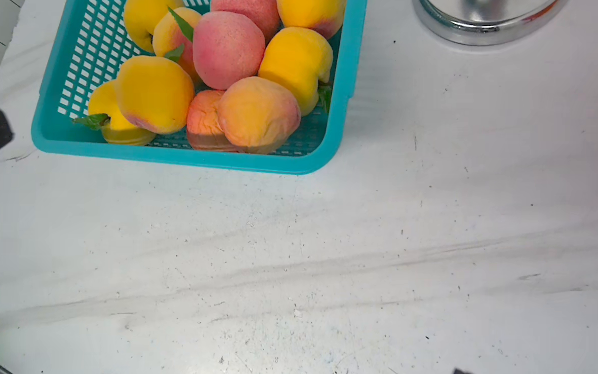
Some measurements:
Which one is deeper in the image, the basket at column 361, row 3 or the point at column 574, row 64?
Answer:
the point at column 574, row 64
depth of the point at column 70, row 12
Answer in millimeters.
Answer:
395 mm or so.
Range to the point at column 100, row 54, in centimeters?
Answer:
42.7 cm, roughly.
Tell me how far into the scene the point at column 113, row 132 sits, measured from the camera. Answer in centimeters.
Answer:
38.7 cm or so.
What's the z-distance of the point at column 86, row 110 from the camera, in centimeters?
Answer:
Approximately 41.3 cm.
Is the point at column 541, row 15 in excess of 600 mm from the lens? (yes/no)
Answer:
no
